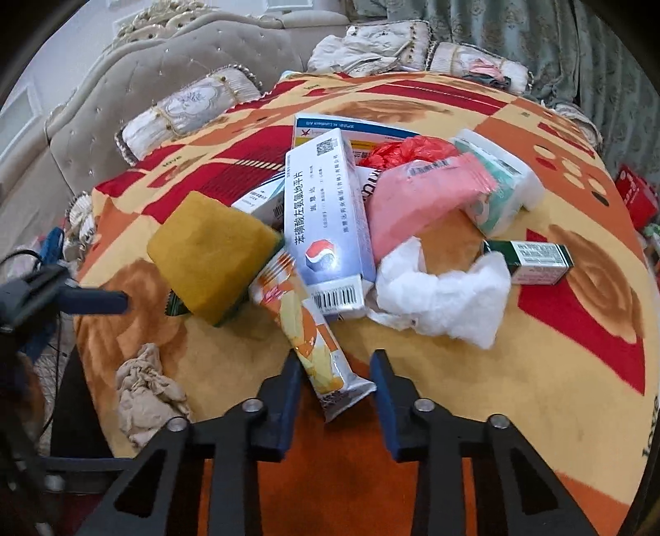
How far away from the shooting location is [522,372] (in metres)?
0.107

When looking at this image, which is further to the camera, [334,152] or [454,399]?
[334,152]

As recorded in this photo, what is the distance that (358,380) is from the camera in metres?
0.107

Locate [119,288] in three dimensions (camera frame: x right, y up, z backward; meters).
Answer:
(-0.208, 0.004, -0.185)

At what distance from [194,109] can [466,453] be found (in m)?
1.111

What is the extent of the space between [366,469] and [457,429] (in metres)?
0.055

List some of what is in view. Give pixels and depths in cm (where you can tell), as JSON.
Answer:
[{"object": "pink packet", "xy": [417, 198], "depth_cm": 11.9}, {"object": "green box", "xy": [536, 257], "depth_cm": 12.0}, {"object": "orange snack wrapper", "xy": [313, 334], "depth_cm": 11.1}, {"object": "patterned blanket", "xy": [578, 371]}, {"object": "white-blue medicine box", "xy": [325, 230], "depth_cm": 14.0}, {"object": "yellow sponge", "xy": [210, 256], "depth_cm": 12.7}]

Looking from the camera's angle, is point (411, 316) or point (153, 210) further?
point (153, 210)

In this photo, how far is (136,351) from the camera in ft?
0.471

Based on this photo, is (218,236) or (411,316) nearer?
(411,316)

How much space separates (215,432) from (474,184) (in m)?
0.142

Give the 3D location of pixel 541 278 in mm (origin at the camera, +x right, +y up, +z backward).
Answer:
(139, 10, -127)

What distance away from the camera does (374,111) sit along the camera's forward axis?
13.40 inches

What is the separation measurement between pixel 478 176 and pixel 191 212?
17.4 cm

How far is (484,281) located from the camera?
3.57 inches

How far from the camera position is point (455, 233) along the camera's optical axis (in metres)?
0.167

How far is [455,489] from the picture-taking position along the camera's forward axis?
43 millimetres

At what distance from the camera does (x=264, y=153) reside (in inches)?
11.22
